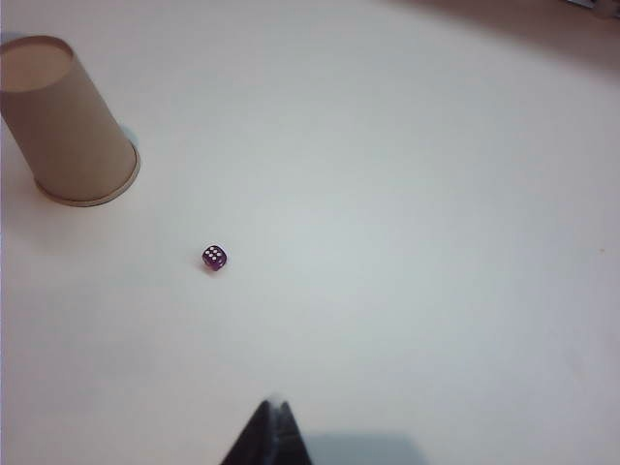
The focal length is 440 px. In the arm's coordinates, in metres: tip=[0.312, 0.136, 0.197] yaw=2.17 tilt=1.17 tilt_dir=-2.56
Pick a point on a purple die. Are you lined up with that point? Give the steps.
Purple die: pixel (215, 256)
Where the gripper would land if it went straight down: below the image
Error right in the image ≈ -0.053 m
Error up in the image ≈ 0.128 m
Image right, in the arm's axes = (cos(yaw), sin(yaw)) = (cos(2.17), sin(2.17)) = (-0.564, 0.826)
Image up, in the arm's axes = (-sin(yaw), cos(yaw)) = (-0.826, -0.564)
Move = error right · image right + error up · image up = -0.053 · (-0.564, 0.826) + 0.128 · (-0.826, -0.564) = (-0.076, -0.116) m
Target = tip + move = (0.312, 0.136) + (-0.076, -0.116) = (0.236, 0.020) m
Length of the move = √((-0.076)² + (-0.116)²) = 0.139 m
Lined up (within 0.02 m)? 0.139 ≥ 0.02, so no
